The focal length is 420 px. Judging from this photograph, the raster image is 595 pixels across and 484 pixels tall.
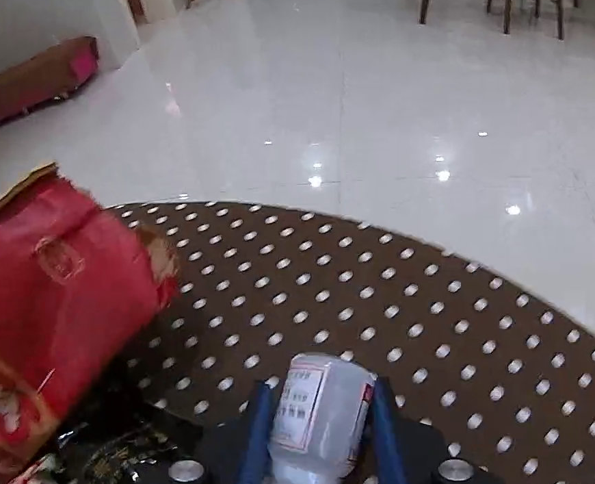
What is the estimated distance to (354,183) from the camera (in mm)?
1247

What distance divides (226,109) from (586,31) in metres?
2.36

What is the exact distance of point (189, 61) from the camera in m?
2.28

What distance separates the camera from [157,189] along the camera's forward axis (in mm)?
1413

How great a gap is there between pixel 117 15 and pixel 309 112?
1969 mm

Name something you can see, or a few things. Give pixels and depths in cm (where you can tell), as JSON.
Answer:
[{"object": "small white bottle", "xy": [319, 432], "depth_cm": 9.9}, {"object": "dotted tablecloth", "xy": [524, 357]}]

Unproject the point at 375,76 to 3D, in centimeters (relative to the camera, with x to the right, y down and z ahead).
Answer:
(33.0, -72.8, 172.6)

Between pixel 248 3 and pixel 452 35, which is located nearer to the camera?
pixel 452 35

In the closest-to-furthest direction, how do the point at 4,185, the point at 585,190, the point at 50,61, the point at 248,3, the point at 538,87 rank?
the point at 585,190 < the point at 538,87 < the point at 4,185 < the point at 50,61 < the point at 248,3

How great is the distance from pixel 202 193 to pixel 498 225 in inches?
35.45

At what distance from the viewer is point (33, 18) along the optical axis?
2.25m

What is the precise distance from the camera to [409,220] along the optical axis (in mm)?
1107

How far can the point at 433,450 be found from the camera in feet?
0.26

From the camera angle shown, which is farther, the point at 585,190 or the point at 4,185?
the point at 4,185

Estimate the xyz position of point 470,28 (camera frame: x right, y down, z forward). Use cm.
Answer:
(96.5, -126.1, 207.5)

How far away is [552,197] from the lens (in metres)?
1.08

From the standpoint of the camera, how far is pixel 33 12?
222.3 centimetres

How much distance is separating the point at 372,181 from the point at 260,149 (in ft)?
1.44
